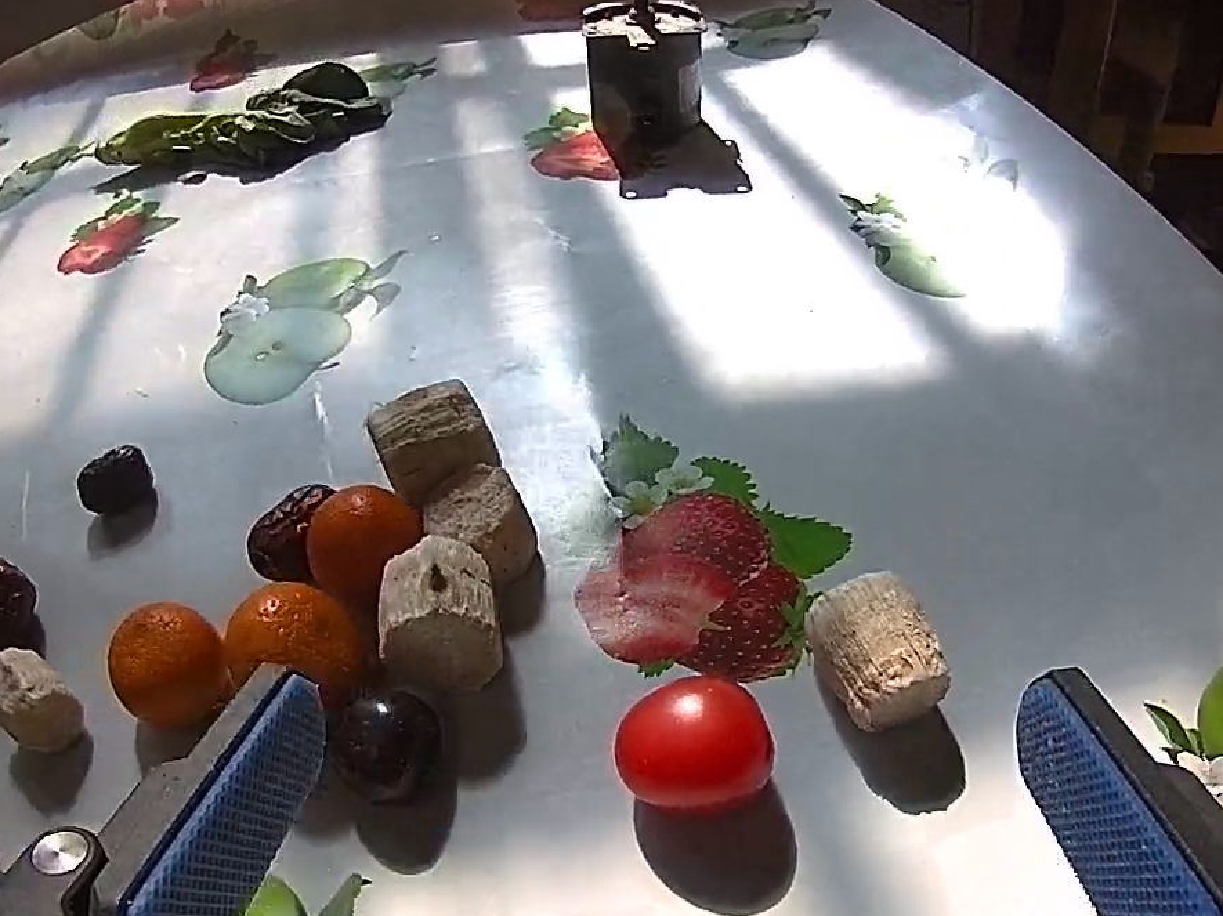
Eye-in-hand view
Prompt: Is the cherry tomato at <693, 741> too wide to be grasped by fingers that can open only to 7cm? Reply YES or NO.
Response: NO

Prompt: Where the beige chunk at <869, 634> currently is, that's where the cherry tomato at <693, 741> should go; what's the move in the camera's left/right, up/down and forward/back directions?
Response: Right 4cm; up 2cm; forward 2cm

